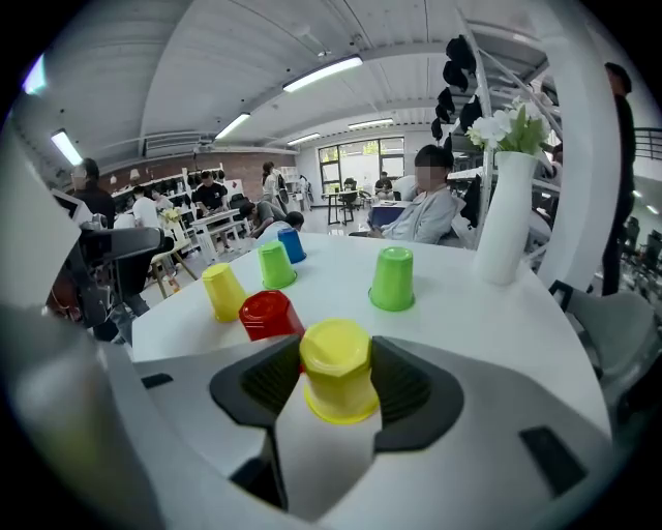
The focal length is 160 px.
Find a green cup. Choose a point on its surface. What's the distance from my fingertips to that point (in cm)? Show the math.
Where the fingertips would meet: pixel (326, 334), depth: about 10.7 cm
Green cup: pixel (391, 293), depth: about 20.2 cm
Ahead = object depth - fingertip depth = 20.2 - 10.7 = 9.5 cm
Right of the fingertips: about 8.2 cm
Down from the fingertips: about -0.9 cm
Straight-line distance = sqrt(ahead^2 + right^2 + down^2) = sqrt(9.5^2 + 8.2^2 + (-0.9)^2) = 12.6 cm
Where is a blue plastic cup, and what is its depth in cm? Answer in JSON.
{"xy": [288, 236], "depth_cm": 35.3}
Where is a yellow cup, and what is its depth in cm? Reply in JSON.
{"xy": [338, 390], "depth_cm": 8.9}
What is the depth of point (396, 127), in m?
3.979
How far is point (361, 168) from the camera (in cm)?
497.1
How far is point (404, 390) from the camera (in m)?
0.069
